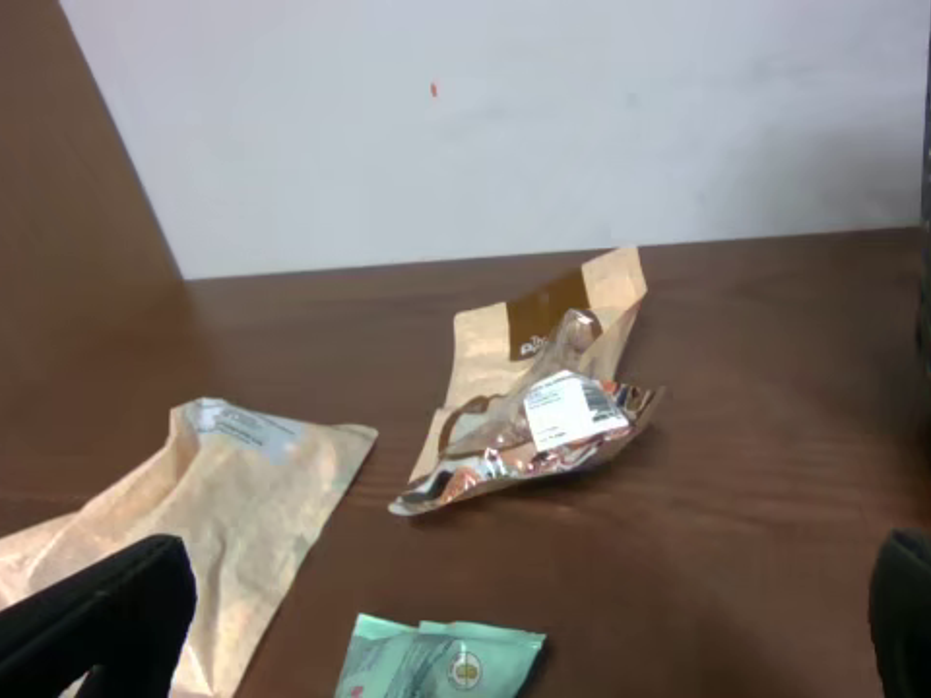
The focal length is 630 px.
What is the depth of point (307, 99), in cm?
60.7
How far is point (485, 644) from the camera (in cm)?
24.1
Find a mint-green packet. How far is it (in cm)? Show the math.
Location: (437, 660)
Endpoints: (348, 656), (536, 656)
Size in the image = 536 - 348 = 188 px
Physical size ≈ 7.6 cm
Depth = focal length · physical size / size in the image = 630 · 7.6 / 188 = 25.5 cm
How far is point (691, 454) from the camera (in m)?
0.36
